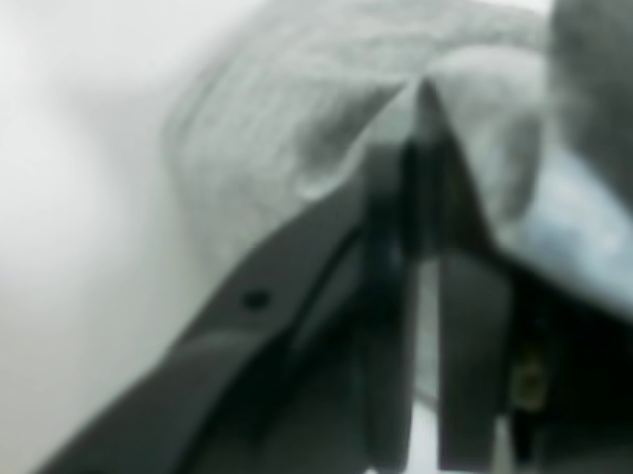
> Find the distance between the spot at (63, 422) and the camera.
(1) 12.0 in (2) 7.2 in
2
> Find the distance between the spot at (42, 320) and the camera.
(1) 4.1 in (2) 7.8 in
2
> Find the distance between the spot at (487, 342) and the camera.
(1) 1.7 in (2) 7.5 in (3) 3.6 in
3
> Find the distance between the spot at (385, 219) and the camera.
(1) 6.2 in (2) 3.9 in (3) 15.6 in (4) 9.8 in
2
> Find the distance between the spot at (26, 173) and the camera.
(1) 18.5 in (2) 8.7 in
2
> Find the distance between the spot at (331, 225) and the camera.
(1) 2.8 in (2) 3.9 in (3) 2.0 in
2
